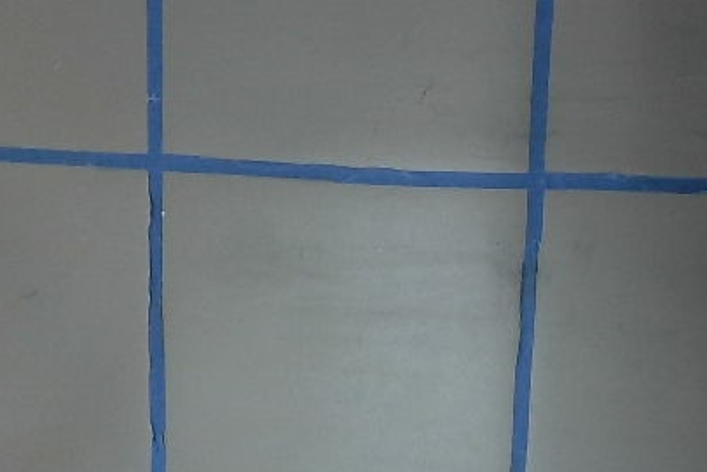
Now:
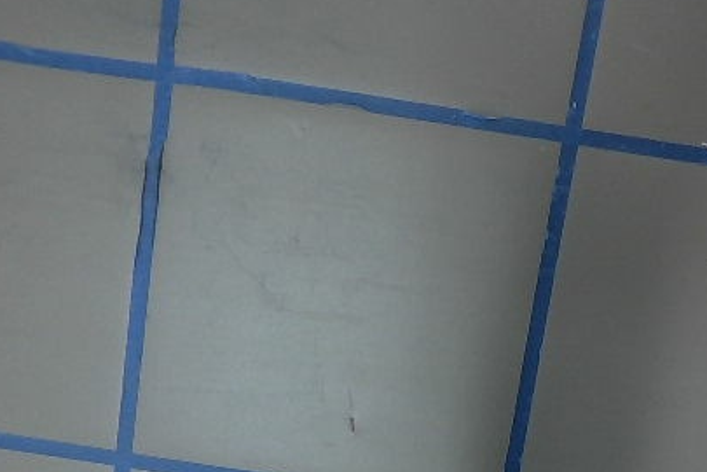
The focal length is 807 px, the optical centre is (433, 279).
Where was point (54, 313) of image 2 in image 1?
[443, 413]
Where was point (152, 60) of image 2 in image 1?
[524, 169]
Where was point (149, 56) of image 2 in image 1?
[521, 166]
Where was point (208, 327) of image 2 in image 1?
[589, 414]
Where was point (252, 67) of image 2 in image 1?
[620, 166]
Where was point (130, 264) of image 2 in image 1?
[511, 362]
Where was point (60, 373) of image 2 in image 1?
[450, 468]
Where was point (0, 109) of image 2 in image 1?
[384, 230]
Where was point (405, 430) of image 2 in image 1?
out of view
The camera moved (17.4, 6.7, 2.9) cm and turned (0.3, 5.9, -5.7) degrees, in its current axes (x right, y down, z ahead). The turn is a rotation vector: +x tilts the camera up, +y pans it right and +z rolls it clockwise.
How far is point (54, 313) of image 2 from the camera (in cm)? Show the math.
In image 1: (443, 413)
Lens distortion: small
With the camera's turn undone = (443, 413) rotated by (-0.3, -5.9, 5.7) degrees = (346, 414)
Disparity in x = 346 - 54 = 292 px
Pixels from centre = 346 - 433 = -87 px
Depth = (focal length · move right - pixels from centre · move ahead) / disparity = (807 · 17.4 - (-87) · 2.9) / 292 = (14041.8 - (-252.3)) / 292 = 14294.1 / 292 = 49.0 cm
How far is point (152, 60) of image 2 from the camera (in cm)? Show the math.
In image 1: (524, 169)
Lens distortion: small
With the camera's turn undone = (524, 169) rotated by (-0.3, -5.9, 5.7) degrees = (451, 179)
Disparity in x = 451 - 152 = 299 px
Pixels from centre = 451 - 433 = 18 px
Depth = (focal length · move right - pixels from centre · move ahead) / disparity = (807 · 17.4 - 18 · 2.9) / 299 = (14041.8 - 52.2) / 299 = 13989.6 / 299 = 46.8 cm
